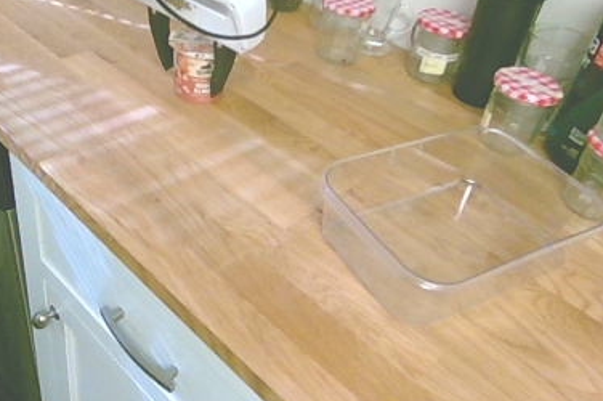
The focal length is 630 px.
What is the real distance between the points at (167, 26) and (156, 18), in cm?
1.8
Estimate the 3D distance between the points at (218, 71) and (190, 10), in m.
0.083
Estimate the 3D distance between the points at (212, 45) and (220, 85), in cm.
6.4
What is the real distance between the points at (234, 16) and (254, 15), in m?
0.022
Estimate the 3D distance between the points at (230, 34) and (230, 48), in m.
0.044
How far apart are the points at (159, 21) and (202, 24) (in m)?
0.088
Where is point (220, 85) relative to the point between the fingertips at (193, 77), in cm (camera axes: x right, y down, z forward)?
3.6, 1.5, -3.4
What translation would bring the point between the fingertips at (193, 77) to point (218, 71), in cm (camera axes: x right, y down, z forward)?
3.4, 0.0, -6.1
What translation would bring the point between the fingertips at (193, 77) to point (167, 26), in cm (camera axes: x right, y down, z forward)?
-3.2, -6.2, -3.0
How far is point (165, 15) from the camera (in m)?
0.793
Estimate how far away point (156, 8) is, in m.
0.789
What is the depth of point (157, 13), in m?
0.792
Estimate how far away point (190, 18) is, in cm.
74.4
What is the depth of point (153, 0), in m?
0.772
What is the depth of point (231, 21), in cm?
69.9
